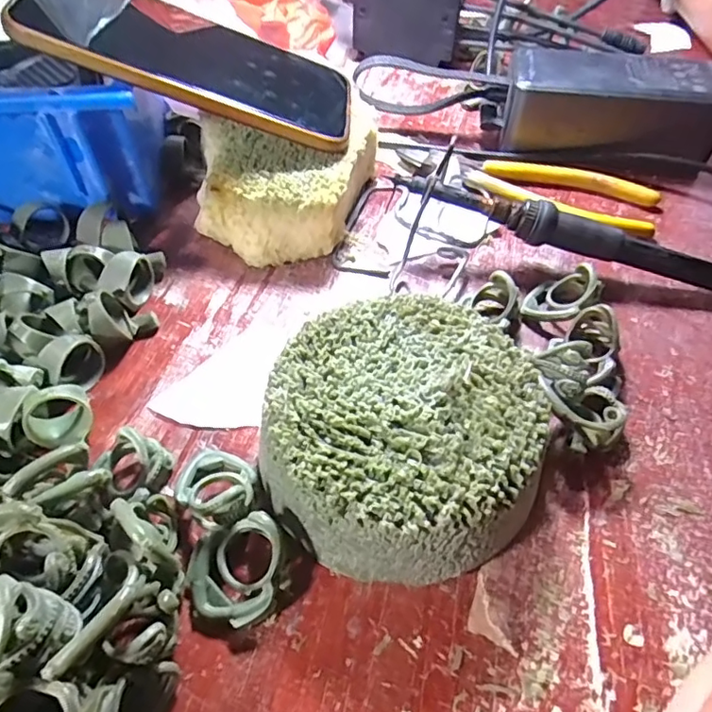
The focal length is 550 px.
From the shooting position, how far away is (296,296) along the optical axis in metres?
0.28

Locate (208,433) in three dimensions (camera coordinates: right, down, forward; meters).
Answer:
(-0.063, 0.033, 0.234)

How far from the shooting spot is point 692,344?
0.871ft

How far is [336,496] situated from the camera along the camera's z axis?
174 mm

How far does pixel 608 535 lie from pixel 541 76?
0.861 ft

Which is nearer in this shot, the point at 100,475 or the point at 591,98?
the point at 100,475

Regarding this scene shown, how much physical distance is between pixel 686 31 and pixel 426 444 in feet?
1.60

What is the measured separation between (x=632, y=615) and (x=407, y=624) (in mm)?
79

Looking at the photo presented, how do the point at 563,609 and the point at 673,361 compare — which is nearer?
the point at 563,609

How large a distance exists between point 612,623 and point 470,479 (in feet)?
0.25

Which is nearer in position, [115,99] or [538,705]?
[538,705]

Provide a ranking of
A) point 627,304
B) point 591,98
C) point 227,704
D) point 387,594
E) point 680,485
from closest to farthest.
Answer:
point 227,704 < point 387,594 < point 680,485 < point 627,304 < point 591,98

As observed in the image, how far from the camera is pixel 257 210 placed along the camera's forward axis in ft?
0.91

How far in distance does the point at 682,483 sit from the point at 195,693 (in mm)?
198

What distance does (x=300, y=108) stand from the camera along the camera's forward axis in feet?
0.93

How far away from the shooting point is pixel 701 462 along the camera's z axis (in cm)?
22.8

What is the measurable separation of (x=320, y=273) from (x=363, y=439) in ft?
0.44

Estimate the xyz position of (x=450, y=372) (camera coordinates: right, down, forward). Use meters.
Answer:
(0.035, 0.006, 0.200)

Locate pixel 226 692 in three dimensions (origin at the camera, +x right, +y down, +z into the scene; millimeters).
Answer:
(-42, 108, 176)

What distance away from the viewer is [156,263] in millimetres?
284

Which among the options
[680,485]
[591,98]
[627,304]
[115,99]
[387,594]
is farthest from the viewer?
[591,98]

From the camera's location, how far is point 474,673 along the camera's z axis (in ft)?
0.59

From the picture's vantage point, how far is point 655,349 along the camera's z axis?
0.865ft
